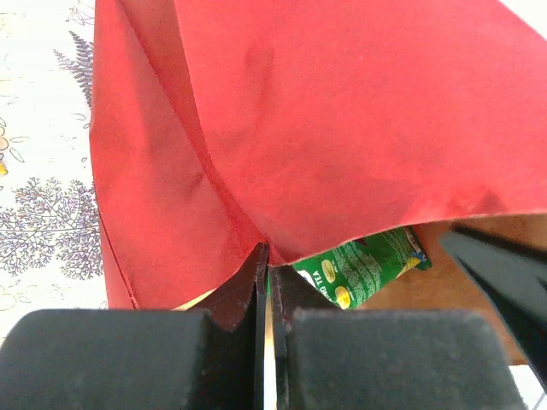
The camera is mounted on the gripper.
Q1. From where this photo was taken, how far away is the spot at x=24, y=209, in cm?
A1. ~20.4 cm

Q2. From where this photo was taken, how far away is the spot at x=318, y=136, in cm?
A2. ~13.6 cm

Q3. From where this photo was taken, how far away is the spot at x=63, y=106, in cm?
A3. ~22.3 cm

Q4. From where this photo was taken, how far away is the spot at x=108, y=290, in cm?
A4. ~21.7 cm

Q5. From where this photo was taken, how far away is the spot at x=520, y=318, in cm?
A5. ~12.0 cm

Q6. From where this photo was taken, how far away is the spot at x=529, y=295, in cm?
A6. ~11.1 cm

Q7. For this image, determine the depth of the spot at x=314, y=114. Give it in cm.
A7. ~13.7 cm

